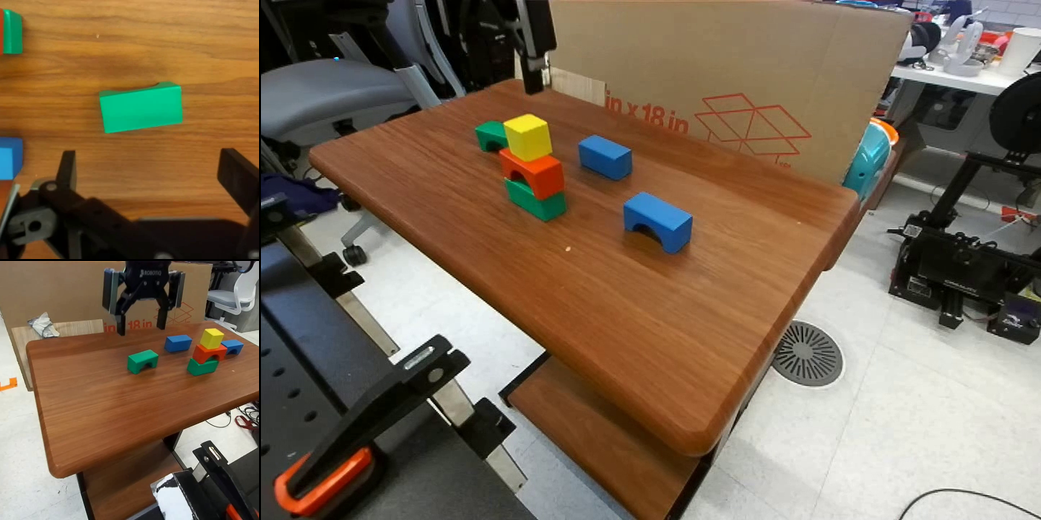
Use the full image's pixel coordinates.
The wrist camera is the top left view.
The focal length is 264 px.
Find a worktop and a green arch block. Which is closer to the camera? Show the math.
Worktop: at (251, 119), depth: about 24.1 cm
Green arch block: at (142, 110), depth: about 19.9 cm
Compare the depths: 19.9 < 24.1
Closer to the camera: green arch block
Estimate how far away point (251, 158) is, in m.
0.25
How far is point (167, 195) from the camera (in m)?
0.26
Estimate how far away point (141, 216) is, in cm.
27.1
